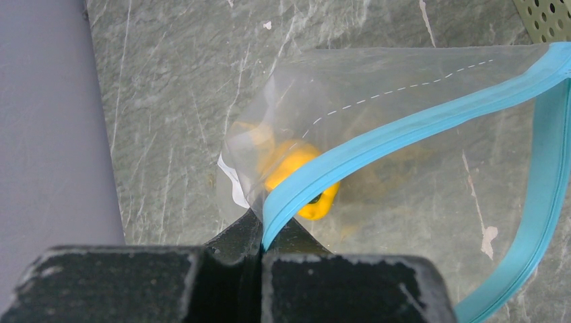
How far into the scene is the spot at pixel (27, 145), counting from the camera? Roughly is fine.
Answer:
40 cm
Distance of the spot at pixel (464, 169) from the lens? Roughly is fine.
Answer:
30 cm
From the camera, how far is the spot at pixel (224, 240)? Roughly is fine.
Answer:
9 cm
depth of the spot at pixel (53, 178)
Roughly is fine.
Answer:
42 cm
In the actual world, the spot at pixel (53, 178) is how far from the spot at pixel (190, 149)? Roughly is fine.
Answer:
20 cm
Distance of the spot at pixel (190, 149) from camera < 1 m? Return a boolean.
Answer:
true
